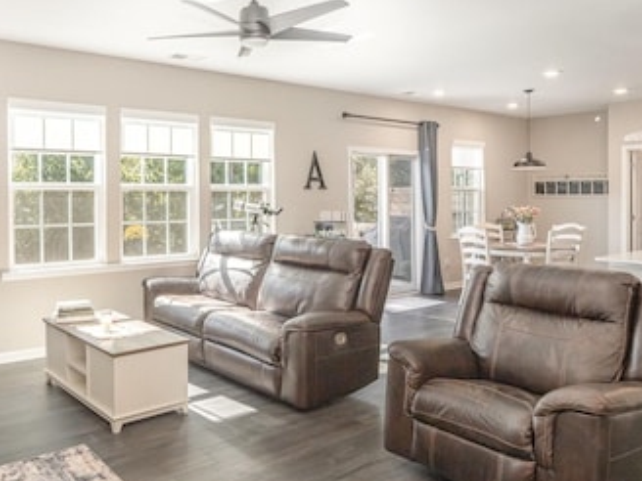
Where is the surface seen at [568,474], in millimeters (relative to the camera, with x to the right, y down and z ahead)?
(925, 897, 2485)

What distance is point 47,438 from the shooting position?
3171 millimetres

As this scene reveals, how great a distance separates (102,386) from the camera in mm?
3401

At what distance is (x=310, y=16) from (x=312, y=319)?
1.89 m

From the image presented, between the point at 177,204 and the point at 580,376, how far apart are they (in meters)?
4.01

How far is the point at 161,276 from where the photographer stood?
17.6 ft

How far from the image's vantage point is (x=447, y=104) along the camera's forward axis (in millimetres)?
8692

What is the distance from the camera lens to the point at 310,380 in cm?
376

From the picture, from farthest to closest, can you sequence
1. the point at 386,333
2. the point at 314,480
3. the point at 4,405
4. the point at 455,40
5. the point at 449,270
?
the point at 449,270 → the point at 386,333 → the point at 455,40 → the point at 4,405 → the point at 314,480

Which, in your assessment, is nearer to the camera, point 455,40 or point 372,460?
point 372,460

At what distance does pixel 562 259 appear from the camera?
742 centimetres

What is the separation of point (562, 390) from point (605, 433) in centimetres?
24

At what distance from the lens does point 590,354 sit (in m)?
2.94

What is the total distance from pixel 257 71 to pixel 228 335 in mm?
3099

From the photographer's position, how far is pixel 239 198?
6309 millimetres

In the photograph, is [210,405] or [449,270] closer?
[210,405]

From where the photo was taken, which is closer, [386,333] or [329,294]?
[329,294]

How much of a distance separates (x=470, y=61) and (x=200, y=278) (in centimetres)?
343

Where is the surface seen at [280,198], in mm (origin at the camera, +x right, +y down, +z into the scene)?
(-500, -497, 6639)

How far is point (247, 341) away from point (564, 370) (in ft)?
6.33

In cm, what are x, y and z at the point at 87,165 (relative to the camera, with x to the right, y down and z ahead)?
(-218, -70, 500)

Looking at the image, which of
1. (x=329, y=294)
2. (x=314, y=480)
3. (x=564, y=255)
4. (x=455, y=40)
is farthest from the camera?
(x=564, y=255)

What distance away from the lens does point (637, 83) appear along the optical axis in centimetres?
727
